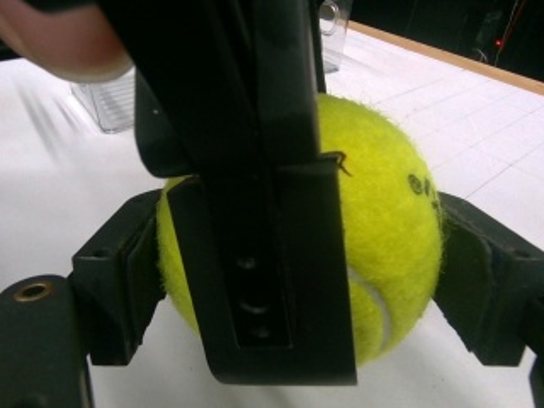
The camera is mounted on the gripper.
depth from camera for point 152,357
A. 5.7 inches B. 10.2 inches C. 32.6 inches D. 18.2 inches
A.

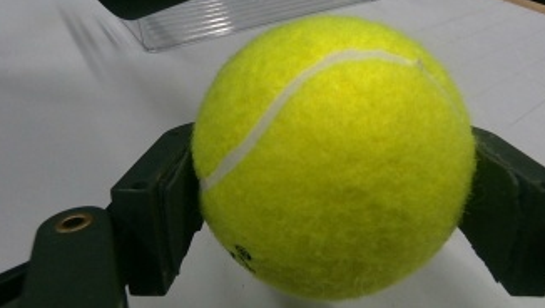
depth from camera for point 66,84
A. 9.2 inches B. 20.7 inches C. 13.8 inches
A.

